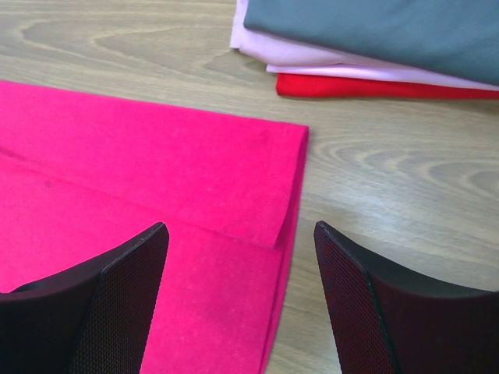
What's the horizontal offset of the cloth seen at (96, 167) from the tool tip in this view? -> 0.144 meters left
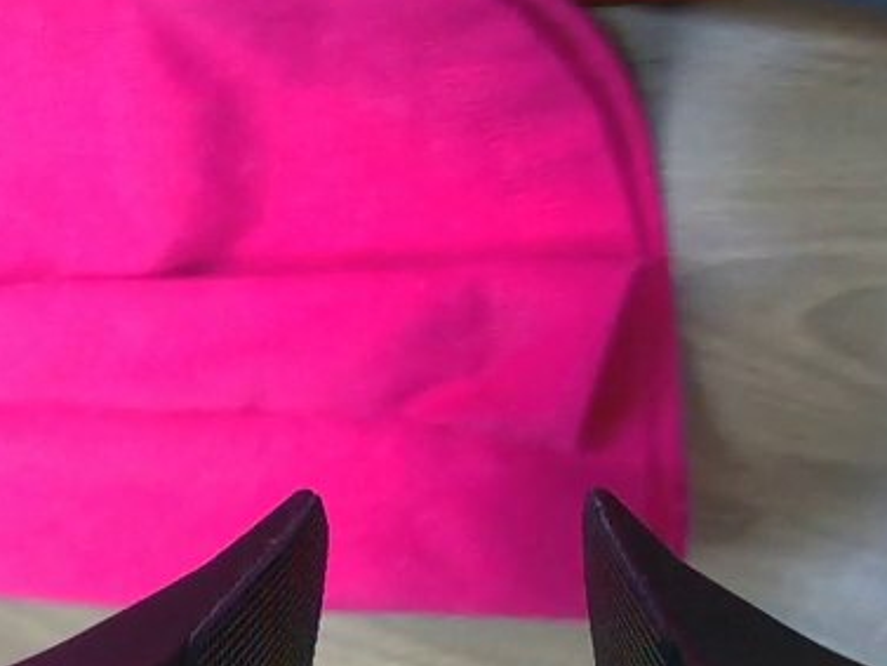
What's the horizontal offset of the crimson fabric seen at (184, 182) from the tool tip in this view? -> 0.057 meters left
